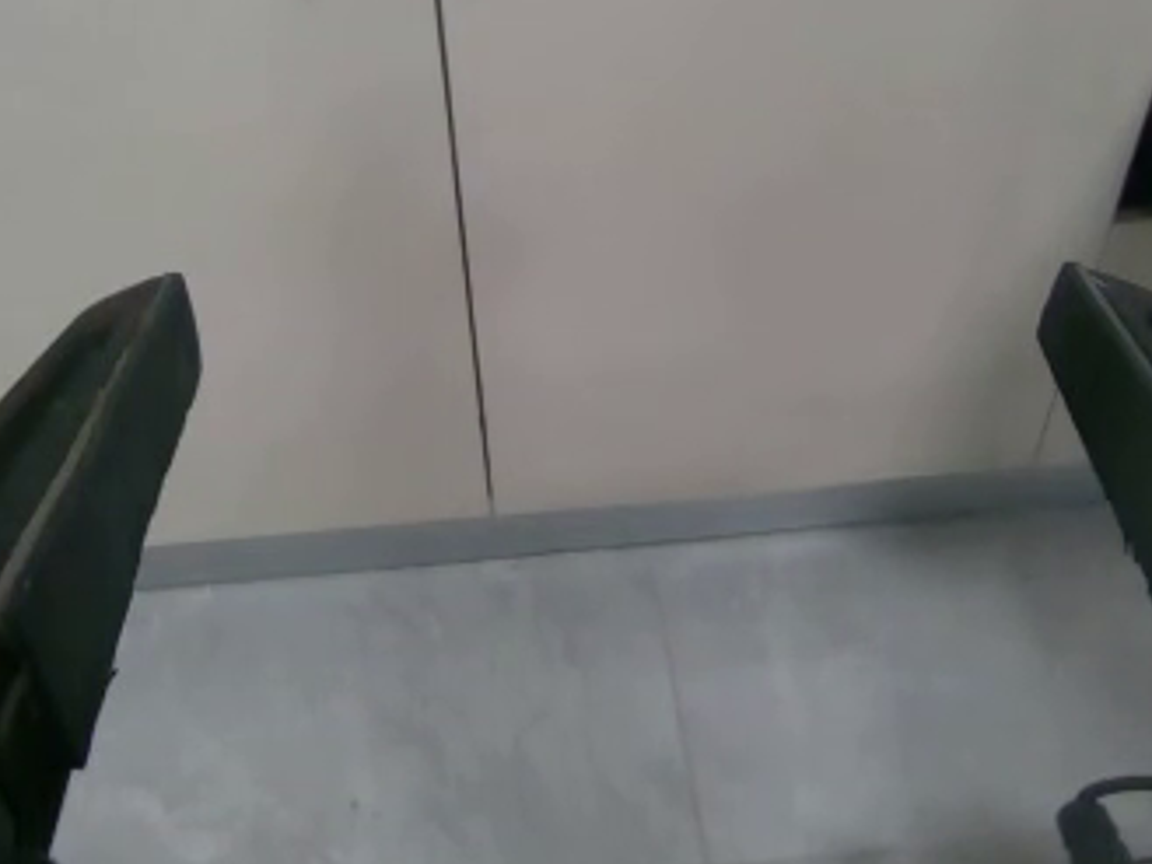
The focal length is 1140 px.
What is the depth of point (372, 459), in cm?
81.0
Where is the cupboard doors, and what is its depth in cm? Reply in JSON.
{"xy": [474, 68], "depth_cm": 61.2}
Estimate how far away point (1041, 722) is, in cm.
84.3
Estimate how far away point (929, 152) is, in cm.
68.1
